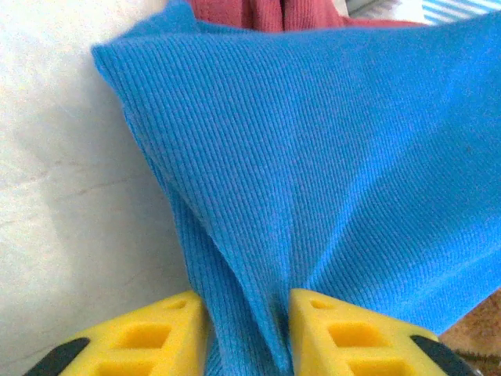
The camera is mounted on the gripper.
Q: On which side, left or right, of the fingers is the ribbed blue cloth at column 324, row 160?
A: Right, no doubt.
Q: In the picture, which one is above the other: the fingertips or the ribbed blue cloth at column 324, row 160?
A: The ribbed blue cloth at column 324, row 160 appears above the fingertips in the picture.
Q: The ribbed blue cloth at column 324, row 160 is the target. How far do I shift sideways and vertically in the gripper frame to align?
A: Shift 1.0 in to the right and 1.3 in up.
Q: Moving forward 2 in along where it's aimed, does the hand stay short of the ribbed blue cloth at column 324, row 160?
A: nope
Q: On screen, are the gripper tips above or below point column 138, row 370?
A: The gripper tips appear above point column 138, row 370 in the picture.
